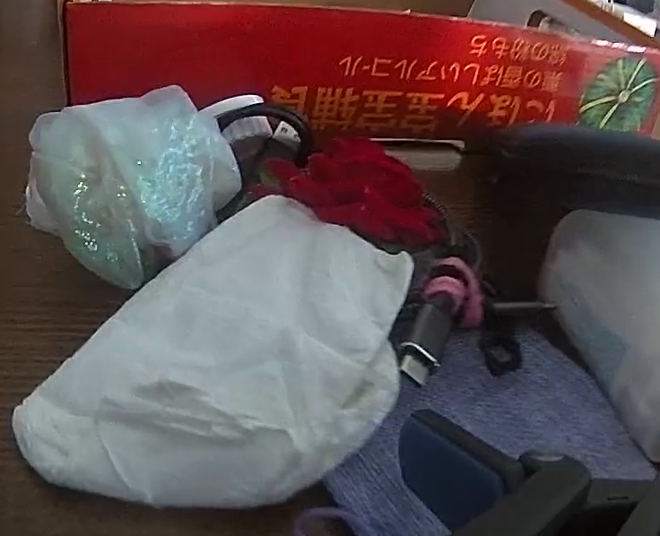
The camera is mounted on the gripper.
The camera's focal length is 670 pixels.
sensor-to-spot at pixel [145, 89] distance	265mm
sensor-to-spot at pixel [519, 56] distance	307mm
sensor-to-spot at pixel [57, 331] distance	193mm
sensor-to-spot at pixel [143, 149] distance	191mm
